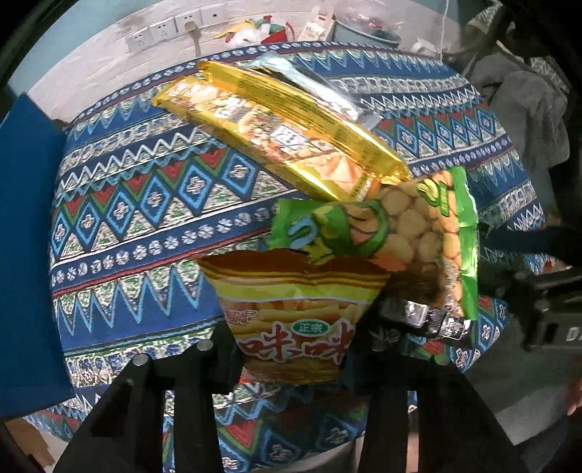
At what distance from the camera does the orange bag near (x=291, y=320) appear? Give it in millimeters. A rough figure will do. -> 75
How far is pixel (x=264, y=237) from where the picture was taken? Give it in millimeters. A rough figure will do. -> 158
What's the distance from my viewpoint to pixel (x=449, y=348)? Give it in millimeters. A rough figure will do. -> 119
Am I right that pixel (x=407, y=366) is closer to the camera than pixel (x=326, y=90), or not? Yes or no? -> Yes.
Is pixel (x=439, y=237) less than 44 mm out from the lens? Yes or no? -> No.
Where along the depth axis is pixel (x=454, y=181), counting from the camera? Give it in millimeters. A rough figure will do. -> 94
